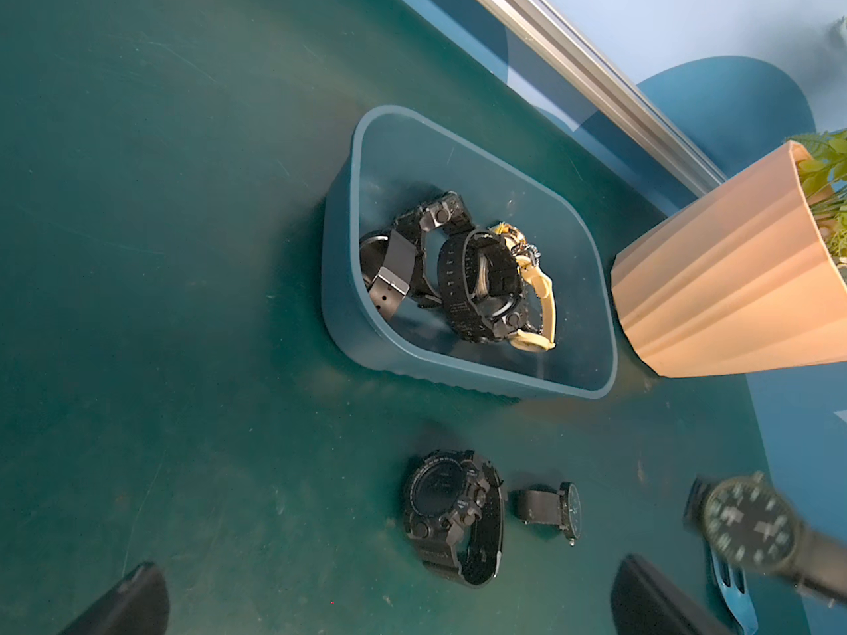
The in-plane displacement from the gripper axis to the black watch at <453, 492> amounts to 3 cm to the right and 12 cm down.
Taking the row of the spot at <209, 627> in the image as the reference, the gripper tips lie above it.
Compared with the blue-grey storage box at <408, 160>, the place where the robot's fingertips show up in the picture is lower.
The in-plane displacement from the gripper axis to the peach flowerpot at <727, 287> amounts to 30 cm to the right and 8 cm down.
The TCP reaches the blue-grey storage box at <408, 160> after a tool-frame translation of 1 cm to the right, 3 cm up and 26 cm forward.
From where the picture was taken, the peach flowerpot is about 40 cm away.
